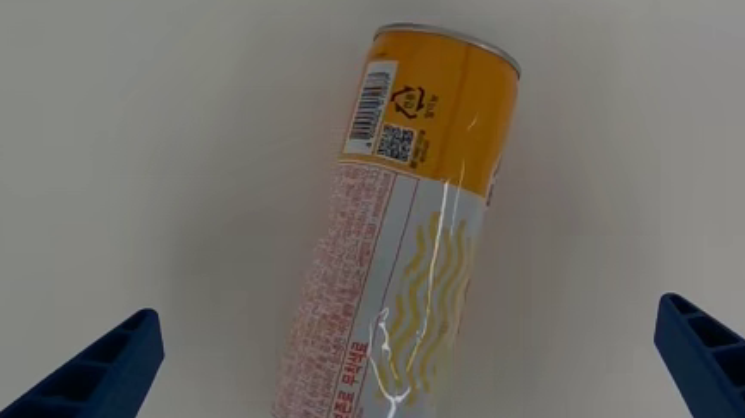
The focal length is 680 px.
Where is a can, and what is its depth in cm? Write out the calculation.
Location: (405, 246)
Opposite edges: (323, 235), (469, 276)
Size in the image = sqrt((469 - 323)^2 + (276 - 235)^2) = 152 px
Physical size: about 4.6 cm
Distance from the camera = focal length * physical size / size in the image = 680 * 4.6 / 152 = 20.6 cm
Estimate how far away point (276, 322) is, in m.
0.239
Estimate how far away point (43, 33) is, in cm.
26.0
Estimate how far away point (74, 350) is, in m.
0.237
